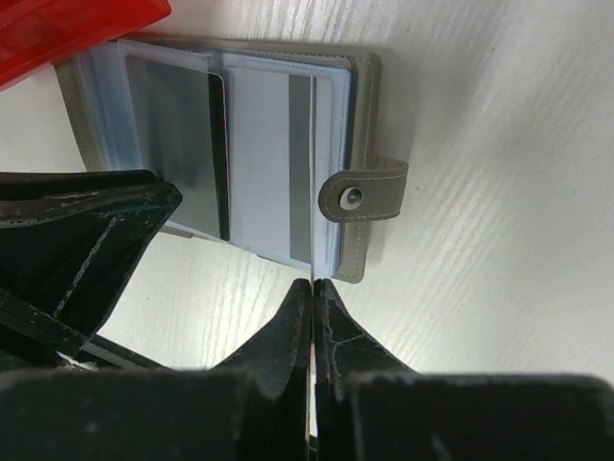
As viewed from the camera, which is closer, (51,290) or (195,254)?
(51,290)

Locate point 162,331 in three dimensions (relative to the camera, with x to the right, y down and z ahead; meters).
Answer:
(-0.097, 0.068, 0.311)

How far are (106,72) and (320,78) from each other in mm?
102

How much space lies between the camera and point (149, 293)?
0.297 metres

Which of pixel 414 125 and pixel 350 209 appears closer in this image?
pixel 350 209

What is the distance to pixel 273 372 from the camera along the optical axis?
0.248 feet

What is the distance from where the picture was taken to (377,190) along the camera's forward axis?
0.174 metres

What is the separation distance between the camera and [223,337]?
0.294 m

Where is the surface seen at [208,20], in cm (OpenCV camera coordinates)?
(-4.2, -9.0, 20.0)

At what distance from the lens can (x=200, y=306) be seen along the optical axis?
0.287m

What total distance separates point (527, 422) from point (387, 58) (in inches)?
6.83

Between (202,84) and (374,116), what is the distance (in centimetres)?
7.7

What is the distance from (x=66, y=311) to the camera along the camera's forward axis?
7.49 inches

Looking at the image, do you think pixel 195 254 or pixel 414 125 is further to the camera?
pixel 195 254

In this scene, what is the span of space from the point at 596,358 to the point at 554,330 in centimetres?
2.4

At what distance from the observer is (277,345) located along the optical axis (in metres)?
0.090

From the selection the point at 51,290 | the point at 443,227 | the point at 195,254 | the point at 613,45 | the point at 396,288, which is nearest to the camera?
the point at 613,45

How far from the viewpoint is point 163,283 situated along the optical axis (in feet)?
0.944

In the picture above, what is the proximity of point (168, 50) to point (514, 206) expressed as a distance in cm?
16.3

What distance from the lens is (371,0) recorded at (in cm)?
17.5

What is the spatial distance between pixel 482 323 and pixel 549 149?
3.61 inches

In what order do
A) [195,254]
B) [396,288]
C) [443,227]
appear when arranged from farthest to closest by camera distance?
[195,254] → [396,288] → [443,227]

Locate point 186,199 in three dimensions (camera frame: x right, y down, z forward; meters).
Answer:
(-0.061, -0.016, 0.235)
